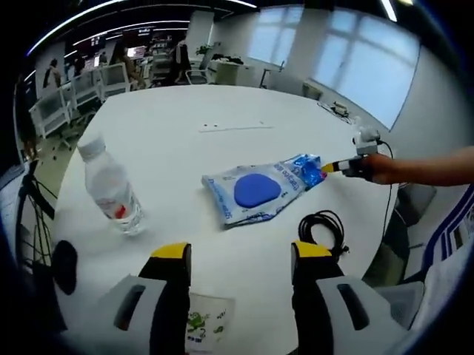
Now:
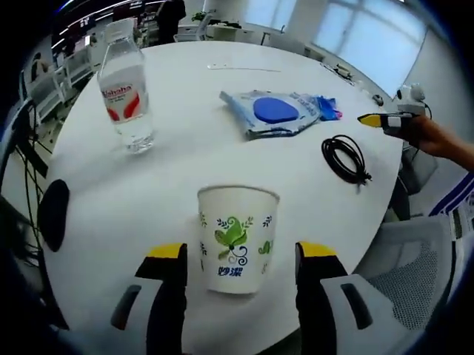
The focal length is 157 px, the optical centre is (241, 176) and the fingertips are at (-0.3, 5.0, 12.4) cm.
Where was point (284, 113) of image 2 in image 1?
[265, 193]
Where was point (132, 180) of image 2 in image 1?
[127, 258]
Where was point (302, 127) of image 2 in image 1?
[281, 208]
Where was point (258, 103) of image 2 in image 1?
[240, 185]
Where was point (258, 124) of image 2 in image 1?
[236, 213]
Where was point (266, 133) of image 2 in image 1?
[242, 222]
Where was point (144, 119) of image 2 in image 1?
[132, 217]
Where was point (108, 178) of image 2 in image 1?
[108, 251]
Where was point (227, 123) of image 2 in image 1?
[208, 209]
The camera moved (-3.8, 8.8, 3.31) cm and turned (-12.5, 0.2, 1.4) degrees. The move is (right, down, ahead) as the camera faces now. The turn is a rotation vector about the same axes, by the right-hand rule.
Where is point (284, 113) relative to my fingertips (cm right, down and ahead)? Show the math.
Same point in image 1: (265, 193)
Lens distortion: too large to triangulate
Depth by eye ≈ 28.1 cm
Right of the camera ≈ 8.4 cm
Down from the camera ≈ -12.3 cm
From the fingertips = (right, down, depth) - fingertips = (8.4, -12.3, 28.1) - (-0.3, 5.0, 12.4) = (8.7, -17.3, 15.7) cm
Between the fingers? no
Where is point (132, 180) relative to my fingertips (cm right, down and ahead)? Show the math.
Same point in image 1: (127, 258)
Lens distortion: too large to triangulate
Depth by eye ≈ 15.8 cm
Right of the camera ≈ -13.4 cm
Down from the camera ≈ 0.5 cm
From the fingertips = (right, down, depth) - fingertips = (-13.4, 0.5, 15.8) - (-0.3, 5.0, 12.4) = (-13.1, -4.5, 3.4) cm
Between the fingers? no
